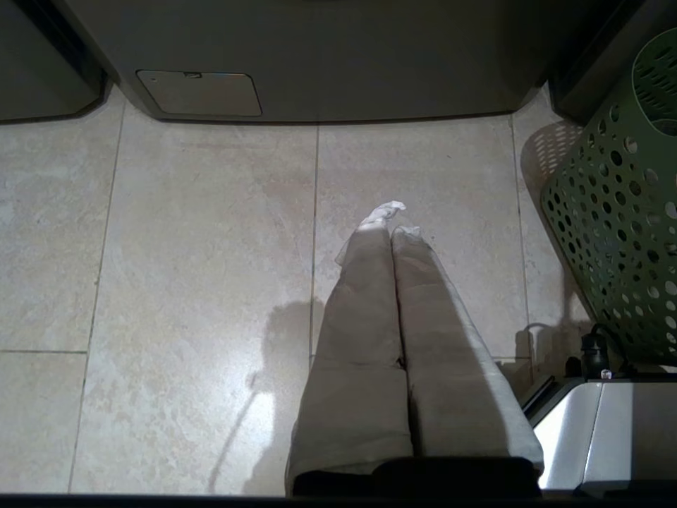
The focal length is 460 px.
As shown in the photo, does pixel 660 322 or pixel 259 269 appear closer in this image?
pixel 660 322

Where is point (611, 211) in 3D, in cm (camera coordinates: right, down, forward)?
(33.7, -5.3, 56.0)

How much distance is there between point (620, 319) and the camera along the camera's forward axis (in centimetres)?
60.5

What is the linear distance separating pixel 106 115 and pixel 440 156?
558 millimetres

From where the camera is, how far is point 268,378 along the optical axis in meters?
0.674

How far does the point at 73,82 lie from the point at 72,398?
46.6 cm

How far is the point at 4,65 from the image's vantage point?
62.7cm

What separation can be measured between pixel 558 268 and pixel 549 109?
0.280 metres

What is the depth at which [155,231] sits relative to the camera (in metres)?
0.726

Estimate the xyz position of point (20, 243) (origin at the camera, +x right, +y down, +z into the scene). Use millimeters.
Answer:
(-489, -16, 717)

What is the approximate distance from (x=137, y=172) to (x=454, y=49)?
1.691ft

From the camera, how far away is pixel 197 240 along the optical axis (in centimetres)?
72.5

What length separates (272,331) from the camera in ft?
2.268

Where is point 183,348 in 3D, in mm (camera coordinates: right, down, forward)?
(-226, 138, 681)

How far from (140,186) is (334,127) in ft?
1.077

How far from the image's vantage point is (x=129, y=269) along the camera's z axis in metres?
0.710

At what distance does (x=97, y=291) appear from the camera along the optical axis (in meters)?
0.700

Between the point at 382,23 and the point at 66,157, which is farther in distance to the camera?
the point at 66,157

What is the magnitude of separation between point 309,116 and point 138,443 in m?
0.547

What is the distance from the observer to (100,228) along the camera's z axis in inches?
28.55
